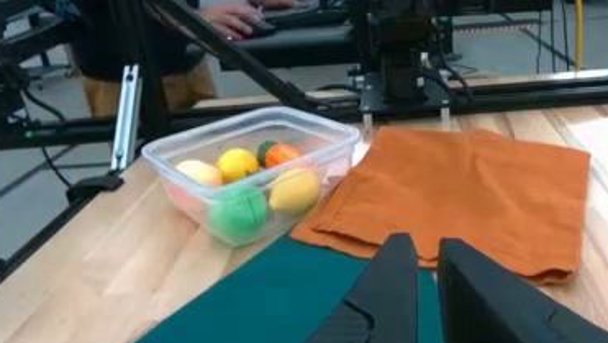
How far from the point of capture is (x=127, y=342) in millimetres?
385

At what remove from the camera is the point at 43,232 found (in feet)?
1.84

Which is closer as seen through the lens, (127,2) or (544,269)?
(544,269)

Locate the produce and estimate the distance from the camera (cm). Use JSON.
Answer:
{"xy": [240, 189], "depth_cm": 44.3}

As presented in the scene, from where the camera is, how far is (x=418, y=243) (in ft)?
1.41

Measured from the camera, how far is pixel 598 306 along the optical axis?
34.0 cm

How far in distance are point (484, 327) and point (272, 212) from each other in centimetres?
41.4

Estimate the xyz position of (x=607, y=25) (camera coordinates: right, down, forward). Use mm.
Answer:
(2822, -1361, 4643)

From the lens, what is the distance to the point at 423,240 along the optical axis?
0.43 metres

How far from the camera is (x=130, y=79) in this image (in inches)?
29.73

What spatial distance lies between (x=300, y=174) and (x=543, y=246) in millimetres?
215

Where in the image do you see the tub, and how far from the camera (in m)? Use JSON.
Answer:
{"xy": [182, 150], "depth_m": 0.573}

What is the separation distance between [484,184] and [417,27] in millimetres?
278

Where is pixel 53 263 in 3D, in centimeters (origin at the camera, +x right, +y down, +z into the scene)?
(-22.1, 8.2, 50.4)

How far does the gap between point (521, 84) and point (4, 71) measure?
2.486 feet

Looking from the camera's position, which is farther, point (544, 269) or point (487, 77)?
point (487, 77)

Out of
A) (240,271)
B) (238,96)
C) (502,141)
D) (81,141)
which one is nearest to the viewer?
(240,271)

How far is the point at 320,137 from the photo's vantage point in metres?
0.57

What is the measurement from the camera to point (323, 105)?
0.76m
